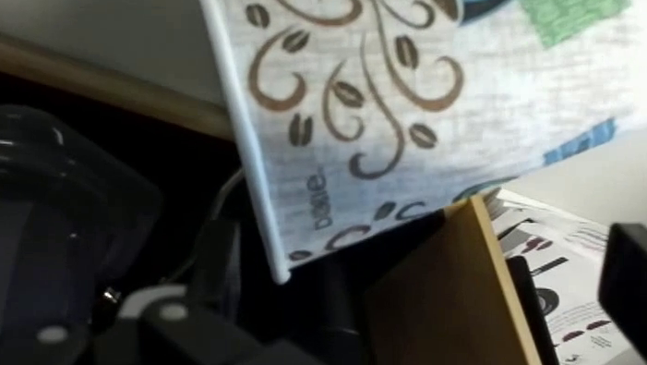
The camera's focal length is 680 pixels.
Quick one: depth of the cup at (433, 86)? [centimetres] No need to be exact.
about 16 centimetres
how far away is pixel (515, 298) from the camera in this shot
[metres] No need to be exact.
about 0.27 metres
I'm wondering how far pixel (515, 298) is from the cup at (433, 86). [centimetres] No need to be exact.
about 14 centimetres
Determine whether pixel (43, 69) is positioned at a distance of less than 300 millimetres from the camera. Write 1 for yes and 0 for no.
1
